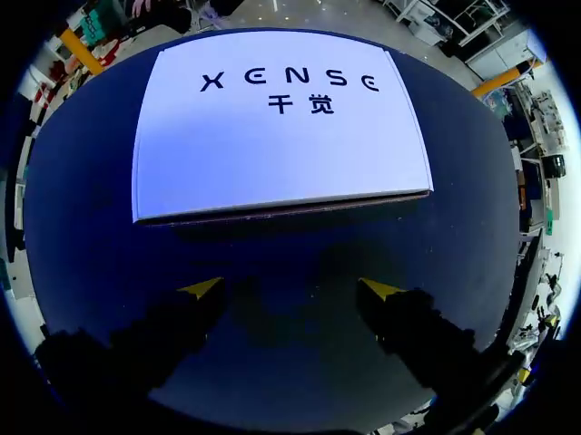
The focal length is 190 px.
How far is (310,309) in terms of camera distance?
13.8 cm

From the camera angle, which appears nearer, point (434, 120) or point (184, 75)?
point (184, 75)

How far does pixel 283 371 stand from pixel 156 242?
6.25 inches

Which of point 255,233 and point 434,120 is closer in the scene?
point 255,233

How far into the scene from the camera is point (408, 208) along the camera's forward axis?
15.4cm

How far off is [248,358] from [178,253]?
0.354 feet

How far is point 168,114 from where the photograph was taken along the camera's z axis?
8.0cm

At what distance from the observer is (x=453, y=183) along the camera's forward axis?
168mm

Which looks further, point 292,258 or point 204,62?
point 292,258

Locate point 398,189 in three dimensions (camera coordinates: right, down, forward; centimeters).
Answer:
(6.2, -1.3, 9.9)

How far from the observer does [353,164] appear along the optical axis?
0.094 m

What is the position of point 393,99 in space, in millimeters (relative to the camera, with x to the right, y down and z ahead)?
(71, -79, 103)

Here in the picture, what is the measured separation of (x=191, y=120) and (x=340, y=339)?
0.198 metres

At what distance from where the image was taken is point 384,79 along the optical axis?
103mm

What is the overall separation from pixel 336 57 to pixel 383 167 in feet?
0.274

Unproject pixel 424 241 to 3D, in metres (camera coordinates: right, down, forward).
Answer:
(0.132, 0.029, 0.157)

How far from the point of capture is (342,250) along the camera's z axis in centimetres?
14.3

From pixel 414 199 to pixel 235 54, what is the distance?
0.618ft

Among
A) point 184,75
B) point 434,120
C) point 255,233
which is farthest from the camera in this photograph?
point 434,120

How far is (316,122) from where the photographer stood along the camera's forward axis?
92 mm

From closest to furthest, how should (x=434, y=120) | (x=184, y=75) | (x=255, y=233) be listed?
(x=184, y=75) < (x=255, y=233) < (x=434, y=120)

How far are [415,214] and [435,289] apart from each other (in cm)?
9.8

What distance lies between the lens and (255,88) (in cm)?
8.8
